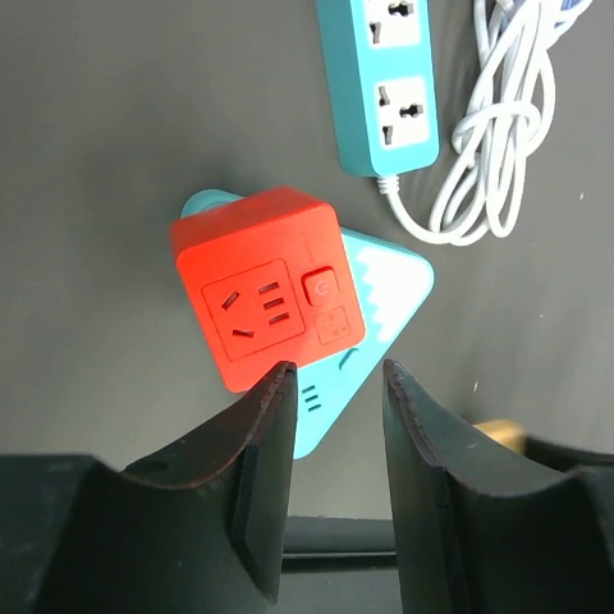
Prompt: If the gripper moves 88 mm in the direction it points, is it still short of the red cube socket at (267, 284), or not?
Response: No

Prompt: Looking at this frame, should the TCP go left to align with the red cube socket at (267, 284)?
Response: Yes

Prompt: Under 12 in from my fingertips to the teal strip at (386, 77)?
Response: Yes

